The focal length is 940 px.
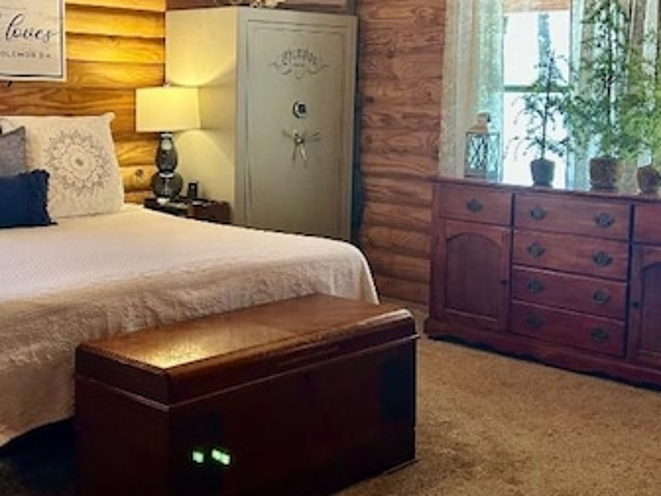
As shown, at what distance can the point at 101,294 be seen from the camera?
2.84 meters

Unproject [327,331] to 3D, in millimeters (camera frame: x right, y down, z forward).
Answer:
(-12, 250, 2869)

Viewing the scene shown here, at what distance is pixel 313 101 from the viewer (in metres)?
5.36

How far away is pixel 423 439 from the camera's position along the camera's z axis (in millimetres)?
3444

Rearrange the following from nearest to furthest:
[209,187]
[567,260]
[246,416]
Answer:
[246,416], [567,260], [209,187]

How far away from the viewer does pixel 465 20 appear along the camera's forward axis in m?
5.04

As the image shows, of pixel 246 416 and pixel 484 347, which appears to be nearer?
pixel 246 416

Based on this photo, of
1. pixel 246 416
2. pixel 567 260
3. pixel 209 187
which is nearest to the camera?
pixel 246 416

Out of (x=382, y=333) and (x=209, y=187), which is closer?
(x=382, y=333)

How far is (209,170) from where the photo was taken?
512cm

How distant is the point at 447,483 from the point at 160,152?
2687mm

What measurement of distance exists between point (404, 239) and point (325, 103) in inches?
36.0

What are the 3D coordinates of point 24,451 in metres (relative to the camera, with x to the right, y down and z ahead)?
(-1.03, 0.69, 3.14)

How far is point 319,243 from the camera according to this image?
3.65 m

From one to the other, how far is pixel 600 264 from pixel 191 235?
178 cm

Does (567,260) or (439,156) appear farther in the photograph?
(439,156)

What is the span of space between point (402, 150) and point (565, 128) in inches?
43.5

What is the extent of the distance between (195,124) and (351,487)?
2612 millimetres

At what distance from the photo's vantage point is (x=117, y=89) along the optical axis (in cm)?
505

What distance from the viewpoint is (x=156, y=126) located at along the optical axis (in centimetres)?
491

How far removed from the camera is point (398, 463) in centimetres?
317

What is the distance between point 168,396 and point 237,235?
1477 mm

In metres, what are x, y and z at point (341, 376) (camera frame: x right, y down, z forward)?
(0.03, 0.39, 2.91)
